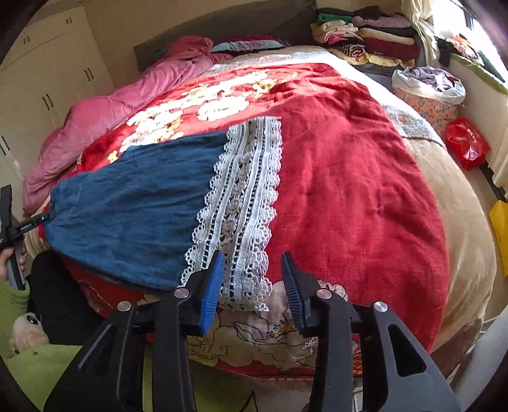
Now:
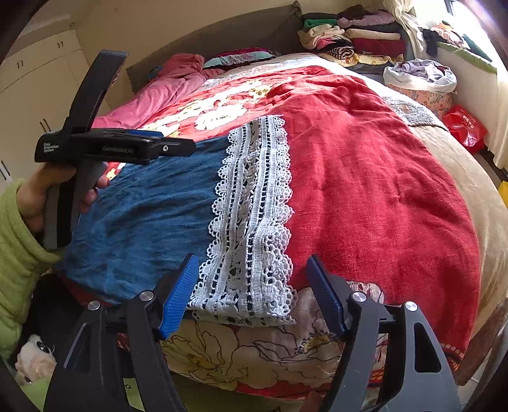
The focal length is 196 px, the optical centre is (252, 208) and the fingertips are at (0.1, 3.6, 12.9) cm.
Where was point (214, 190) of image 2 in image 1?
[208, 184]
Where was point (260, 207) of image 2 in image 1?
[248, 207]
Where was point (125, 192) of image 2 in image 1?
[126, 178]
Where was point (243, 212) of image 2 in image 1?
[232, 208]
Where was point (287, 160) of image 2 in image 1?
[278, 165]
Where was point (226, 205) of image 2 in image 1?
[216, 198]
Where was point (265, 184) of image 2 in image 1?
[255, 186]
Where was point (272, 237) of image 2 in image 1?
[259, 240]
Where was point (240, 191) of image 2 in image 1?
[232, 188]
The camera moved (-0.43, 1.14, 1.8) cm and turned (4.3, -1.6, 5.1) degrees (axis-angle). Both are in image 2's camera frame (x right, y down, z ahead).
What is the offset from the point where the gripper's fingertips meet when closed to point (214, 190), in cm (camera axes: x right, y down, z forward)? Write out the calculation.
Match in image 1: (208, 184)
Lens distortion: small
Corrected for the turn = (208, 184) rotated by (-4.3, 1.6, -5.1) degrees = (213, 203)
Disparity in y = 203 − 190 = 13 px
Pixels from centre = 203 − 208 = -5 px
Depth = (focal length × move down − pixels from centre × move ahead) ÷ disparity = (196 × 1.14 − (-5) × 1.8) ÷ 13 = (223.44 − (-9)) ÷ 13 = 232.44 ÷ 13 = 17.9 cm
Right of the camera = (x − centre x) × depth ÷ focal length = (214 − 252) × 17.9 ÷ 196 = -3.5 cm
Down from the camera = (y − centre y) × depth ÷ focal length = (190 − 208) × 17.9 ÷ 196 = -1.6 cm
Offset = (right, down, depth) − fingertips = (-3.5, -1.6, 17.9) − (0.1, 3.6, 12.9) = (-3.6, -5.2, 5.0) cm
Between the fingers? no
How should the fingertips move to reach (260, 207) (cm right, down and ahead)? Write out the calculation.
Match in image 1: (248, 207)
Lens distortion: small
Corrected for the turn = (248, 207) rotated by (-4.3, 1.6, -5.1) degrees = (254, 222)
Disparity in y = 222 − 207 = 15 px
Pixels from centre = 222 − 208 = 14 px
Depth = (focal length × move down − pixels from centre × move ahead) ÷ disparity = (196 × 1.14 − 14 × 1.8) ÷ 15 = (223.44 − 25.2) ÷ 15 = 198.24 ÷ 15 = 13.2 cm
Right of the camera = (x − centre x) × depth ÷ focal length = (260 − 252) × 13.2 ÷ 196 = 0.5 cm
Down from the camera = (y − centre y) × depth ÷ focal length = (207 − 208) × 13.2 ÷ 196 = -0.1 cm
Offset = (right, down, depth) − fingertips = (0.5, -0.1, 13.2) − (0.1, 3.6, 12.9) = (0.4, -3.7, 0.3) cm
Between the fingers? no
